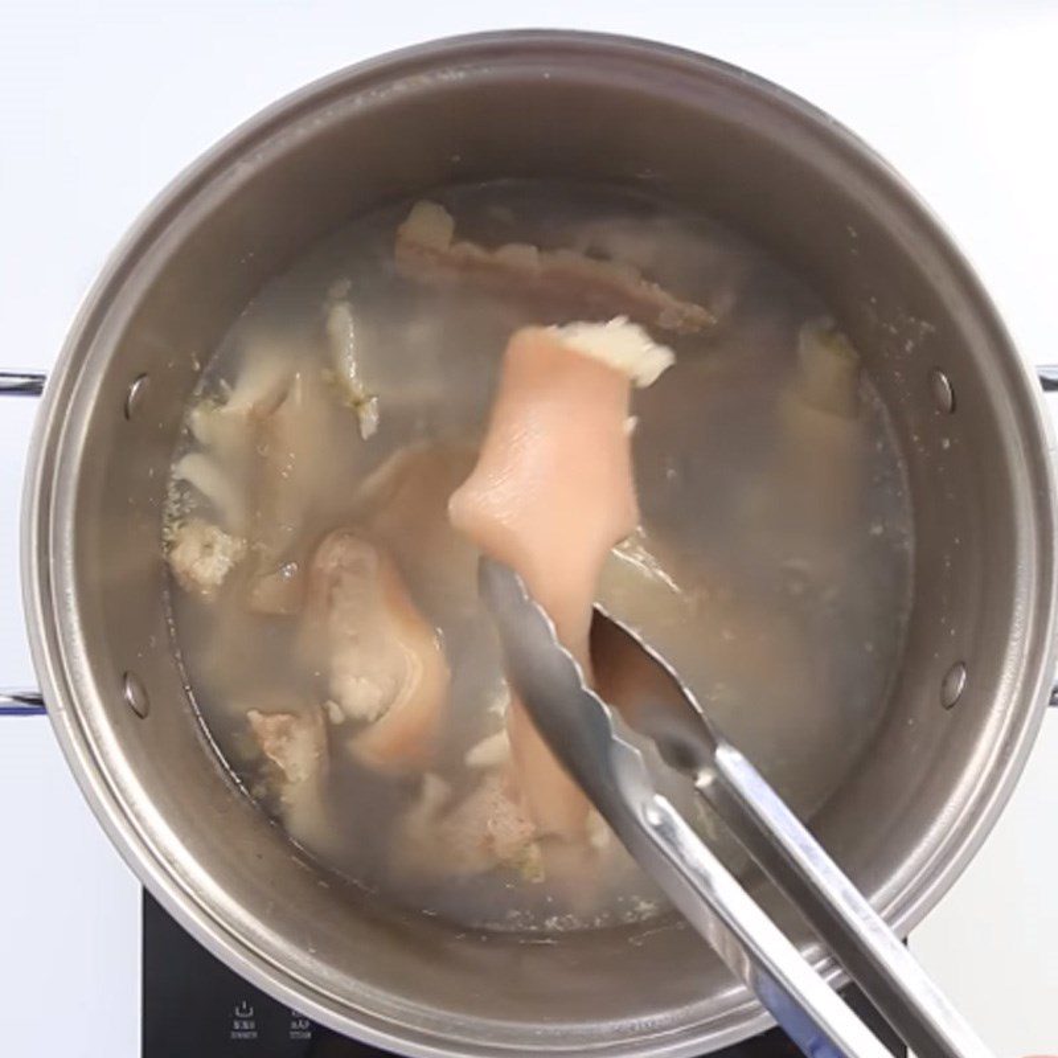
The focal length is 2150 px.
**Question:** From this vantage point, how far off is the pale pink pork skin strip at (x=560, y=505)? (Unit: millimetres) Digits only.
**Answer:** 599

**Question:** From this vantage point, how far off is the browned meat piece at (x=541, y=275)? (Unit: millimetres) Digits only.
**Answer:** 645

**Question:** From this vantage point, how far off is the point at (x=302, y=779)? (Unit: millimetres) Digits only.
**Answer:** 639

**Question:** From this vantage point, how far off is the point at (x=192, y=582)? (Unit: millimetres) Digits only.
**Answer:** 641

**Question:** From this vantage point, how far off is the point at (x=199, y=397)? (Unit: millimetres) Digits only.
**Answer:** 644

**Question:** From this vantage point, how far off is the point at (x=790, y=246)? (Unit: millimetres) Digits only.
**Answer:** 631

